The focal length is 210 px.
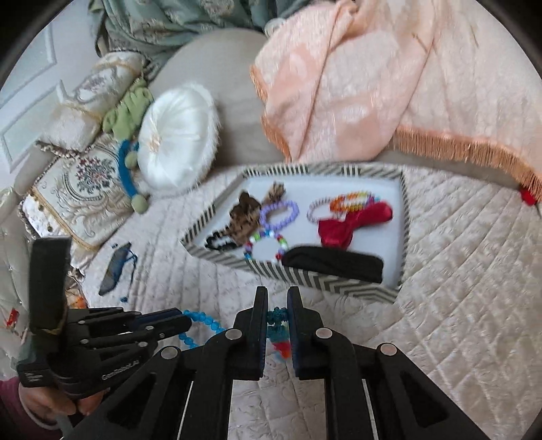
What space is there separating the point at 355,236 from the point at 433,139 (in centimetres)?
26.3

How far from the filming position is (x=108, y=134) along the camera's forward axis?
0.592m

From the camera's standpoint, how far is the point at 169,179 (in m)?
0.543

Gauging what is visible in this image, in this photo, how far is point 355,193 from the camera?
0.323 m

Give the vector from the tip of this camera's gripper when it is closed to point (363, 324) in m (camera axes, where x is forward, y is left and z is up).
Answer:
(0.059, -0.092, -0.050)

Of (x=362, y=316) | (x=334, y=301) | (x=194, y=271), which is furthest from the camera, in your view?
(x=194, y=271)

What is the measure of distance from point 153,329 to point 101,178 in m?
0.751

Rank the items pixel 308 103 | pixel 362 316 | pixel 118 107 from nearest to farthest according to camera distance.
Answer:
pixel 362 316
pixel 308 103
pixel 118 107

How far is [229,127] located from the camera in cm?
56.2

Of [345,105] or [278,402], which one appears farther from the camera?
[345,105]

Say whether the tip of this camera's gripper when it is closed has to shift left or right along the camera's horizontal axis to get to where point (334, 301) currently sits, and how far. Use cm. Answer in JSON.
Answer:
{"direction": "right", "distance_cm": 6.8}

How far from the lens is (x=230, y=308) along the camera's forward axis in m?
0.252

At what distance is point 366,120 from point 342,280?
322mm

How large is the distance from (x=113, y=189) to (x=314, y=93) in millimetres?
718

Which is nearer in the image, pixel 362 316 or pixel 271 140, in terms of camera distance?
pixel 362 316

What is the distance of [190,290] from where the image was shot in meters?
0.292

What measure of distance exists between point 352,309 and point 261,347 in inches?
6.32

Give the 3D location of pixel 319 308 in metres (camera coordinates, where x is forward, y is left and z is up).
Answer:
(0.219, -0.052, -0.076)

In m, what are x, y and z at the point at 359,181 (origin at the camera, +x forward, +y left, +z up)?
(0.343, -0.156, 0.106)

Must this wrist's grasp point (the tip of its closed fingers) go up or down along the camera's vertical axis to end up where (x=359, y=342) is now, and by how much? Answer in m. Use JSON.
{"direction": "down", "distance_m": 0.065}

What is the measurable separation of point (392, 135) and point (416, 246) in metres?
0.234

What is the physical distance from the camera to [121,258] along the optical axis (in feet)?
1.423

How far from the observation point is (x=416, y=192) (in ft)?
0.975

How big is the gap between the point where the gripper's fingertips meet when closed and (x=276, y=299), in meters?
0.120

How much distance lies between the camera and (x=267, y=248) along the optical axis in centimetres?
30.7

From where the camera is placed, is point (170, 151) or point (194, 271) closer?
point (194, 271)

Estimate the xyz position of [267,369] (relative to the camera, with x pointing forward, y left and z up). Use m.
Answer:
(0.182, 0.006, -0.130)
